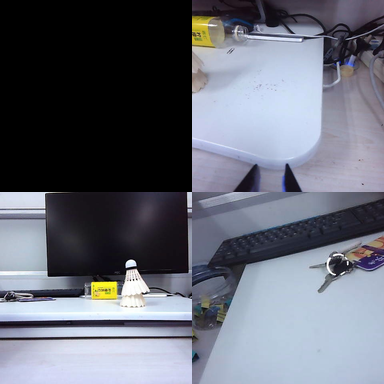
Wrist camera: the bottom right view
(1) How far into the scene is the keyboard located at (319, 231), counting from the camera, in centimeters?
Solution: I'd say 45.7 centimeters.
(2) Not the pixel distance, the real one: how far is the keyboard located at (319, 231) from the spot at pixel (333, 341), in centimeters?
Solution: ~26.7 centimeters
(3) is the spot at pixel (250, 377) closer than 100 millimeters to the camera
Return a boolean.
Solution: false
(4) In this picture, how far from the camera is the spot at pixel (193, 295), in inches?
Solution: Somewhere near 16.0 inches.
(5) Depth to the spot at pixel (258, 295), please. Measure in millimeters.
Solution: Somewhere near 360 millimeters.
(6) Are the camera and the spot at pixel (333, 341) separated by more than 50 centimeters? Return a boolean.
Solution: false
